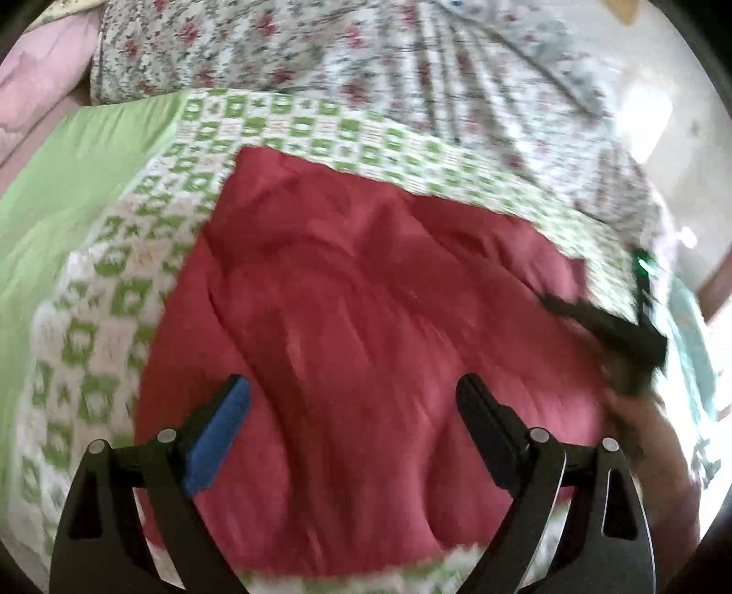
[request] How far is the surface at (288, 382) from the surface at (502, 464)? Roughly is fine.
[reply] 0.10 meters
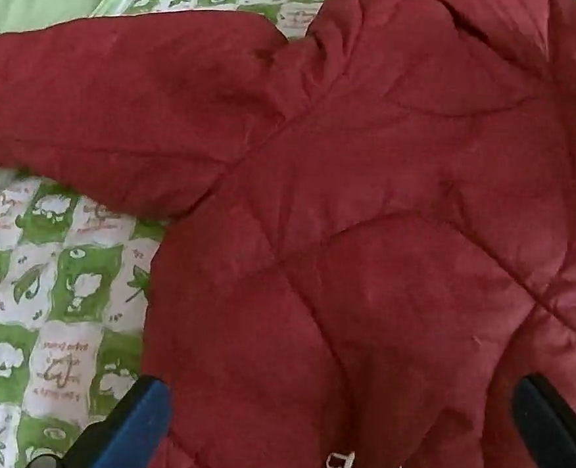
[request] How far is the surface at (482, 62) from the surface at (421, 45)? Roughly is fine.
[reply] 0.06 meters
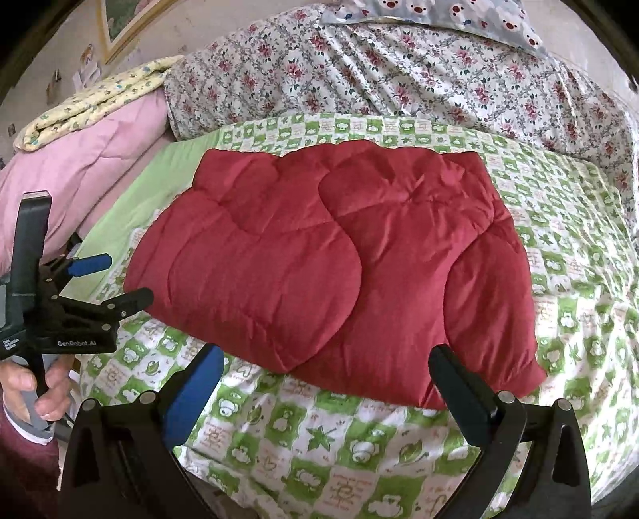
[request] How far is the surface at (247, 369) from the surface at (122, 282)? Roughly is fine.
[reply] 0.35 meters
